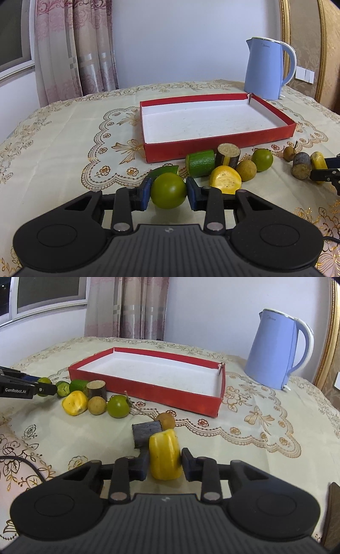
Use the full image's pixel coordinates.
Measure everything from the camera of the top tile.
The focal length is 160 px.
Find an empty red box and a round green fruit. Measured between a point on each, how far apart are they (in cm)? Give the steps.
Empty red box: pixel (219, 142), depth ~ 23.3 cm
Round green fruit: pixel (168, 190), depth ~ 12.7 cm
Difference in the image plane ~ 8.6 cm
Depth difference = 23.3 - 12.7 = 10.6 cm
Distance = sqrt(difference in the image plane**2 + depth difference**2) = sqrt(8.6**2 + 10.6**2) = 13.6 cm
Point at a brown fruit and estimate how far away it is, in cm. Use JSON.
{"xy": [246, 170], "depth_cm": 18.9}
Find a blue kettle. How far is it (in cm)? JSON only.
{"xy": [266, 69], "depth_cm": 44.4}
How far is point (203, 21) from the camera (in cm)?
91.8
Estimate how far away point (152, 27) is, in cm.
99.4
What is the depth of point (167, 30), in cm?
99.6
